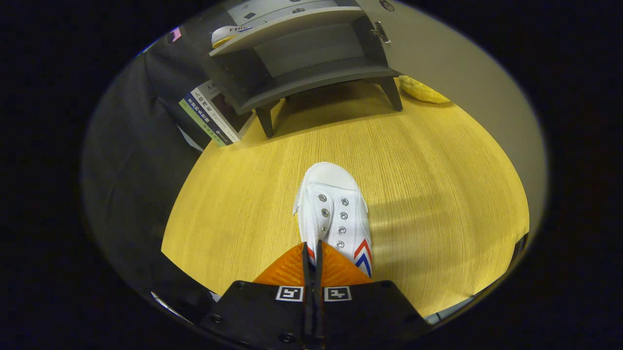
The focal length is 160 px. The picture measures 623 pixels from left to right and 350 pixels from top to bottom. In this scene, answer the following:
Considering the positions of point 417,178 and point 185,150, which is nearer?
point 417,178

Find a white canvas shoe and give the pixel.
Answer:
[332,211]

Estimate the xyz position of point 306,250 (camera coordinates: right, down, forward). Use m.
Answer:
(-0.008, 0.067, 0.122)

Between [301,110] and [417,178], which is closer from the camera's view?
[417,178]

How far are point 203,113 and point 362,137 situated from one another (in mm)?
427

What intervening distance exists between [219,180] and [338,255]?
349mm

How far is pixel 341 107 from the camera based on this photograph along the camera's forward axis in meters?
0.33

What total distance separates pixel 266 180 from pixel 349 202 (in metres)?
0.17

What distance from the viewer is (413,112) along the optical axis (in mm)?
256

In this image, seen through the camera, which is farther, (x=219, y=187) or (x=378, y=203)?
(x=219, y=187)

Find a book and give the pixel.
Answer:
(207, 116)

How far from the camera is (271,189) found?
0.26m

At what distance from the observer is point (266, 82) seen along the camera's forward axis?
38.7 cm

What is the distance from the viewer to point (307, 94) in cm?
44.8

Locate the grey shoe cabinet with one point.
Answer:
(306, 59)

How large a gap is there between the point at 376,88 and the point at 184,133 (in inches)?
38.60

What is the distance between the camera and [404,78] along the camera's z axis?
0.844 feet

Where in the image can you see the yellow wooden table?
[428,184]

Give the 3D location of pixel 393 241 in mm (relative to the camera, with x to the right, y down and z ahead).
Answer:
(90, 79, 156)

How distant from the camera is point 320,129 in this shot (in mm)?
304

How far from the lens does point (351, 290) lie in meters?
0.06
